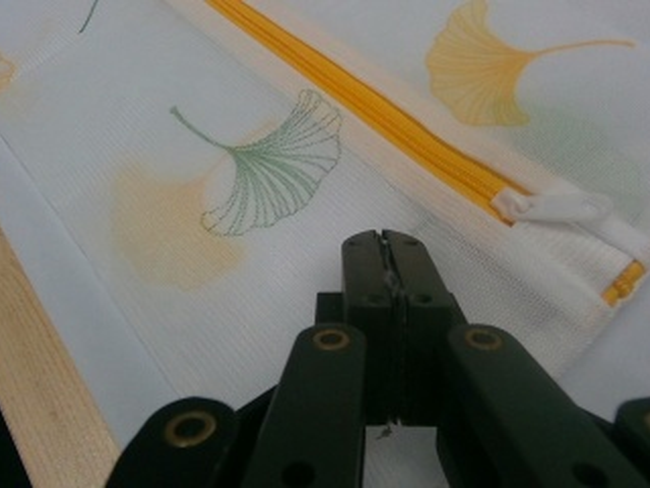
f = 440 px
i need the depth for the orange zipper near 360,106
Report lengths in cm.
approximately 13.6 cm

What's the z-distance of the point at 317,247 from the camera in cm?
approximately 12.0 cm

The point at 275,106 — depth in cm?
approximately 14.3 cm

What distance separates the point at 399,324 from the camera in cm?
approximately 7.5 cm

From the camera, how far is the point at 468,118 in cm?
approximately 12.7 cm

